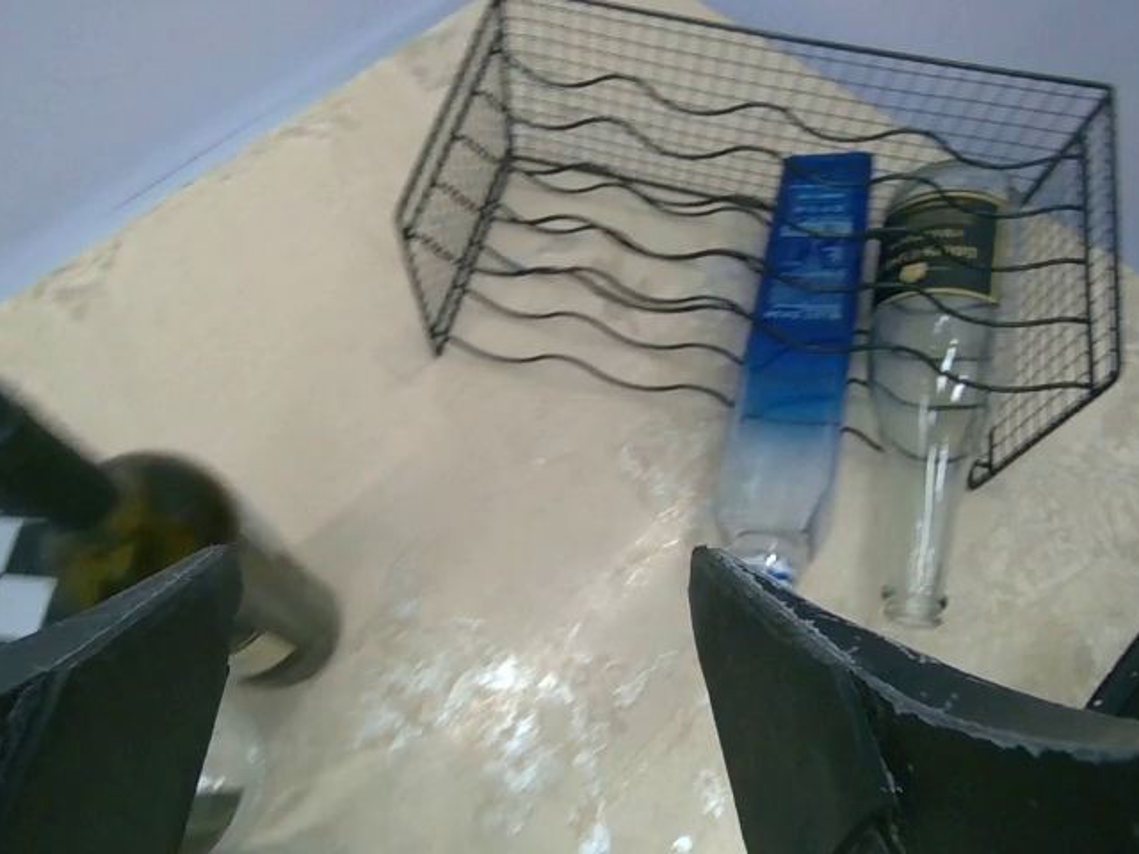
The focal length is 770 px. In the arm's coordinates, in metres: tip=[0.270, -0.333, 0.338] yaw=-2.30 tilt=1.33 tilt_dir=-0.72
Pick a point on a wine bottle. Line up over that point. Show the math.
Wine bottle: at (945, 285)
Spot straight below the gripper: (515, 740)
Offset right in the image ≈ 0.261 m
Offset up in the image ≈ 0.240 m
Image right, in the arm's axes = (cos(yaw), sin(yaw)) = (cos(-2.30), sin(-2.30)) = (-0.666, -0.746)
Image up, in the arm's axes = (-sin(yaw), cos(yaw)) = (0.746, -0.666)
Move = offset right × image right + offset up × image up = 0.261 × (-0.666, -0.746) + 0.240 × (0.746, -0.666) = (0.005, -0.355) m
Target = tip + move = (0.270, -0.333) + (0.005, -0.355) = (0.275, -0.688) m
Length of the move = √(0.005² + (-0.355)²) = 0.355 m
Already lined up (within 0.02 m)? 0.355 ≥ 0.02, so no
